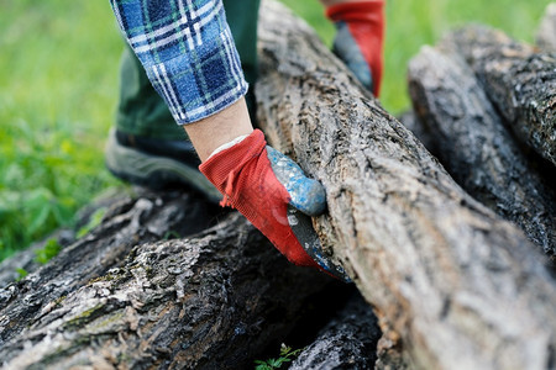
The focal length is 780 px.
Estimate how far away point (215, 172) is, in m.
0.839
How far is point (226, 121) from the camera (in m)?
0.837
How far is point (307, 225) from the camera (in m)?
0.830
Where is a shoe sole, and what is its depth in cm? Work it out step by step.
Position in the image: (153, 169)
Opposite edges: (105, 153), (221, 195)
Apparent size = √((221 − 105)² + (195 − 153)²) = 123 px
Actual size ≈ 17.8 cm
Depth = focal length × actual size / apparent size = 780 × 17.8 / 123 = 112.9 cm
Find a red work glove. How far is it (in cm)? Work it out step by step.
Position in the image: (267, 191)
Opposite edges: (227, 148), (325, 269)
Apparent size = √((325 − 227)² + (269 − 148)²) = 156 px
Actual size ≈ 16.7 cm
Depth = focal length × actual size / apparent size = 780 × 16.7 / 156 = 83.5 cm
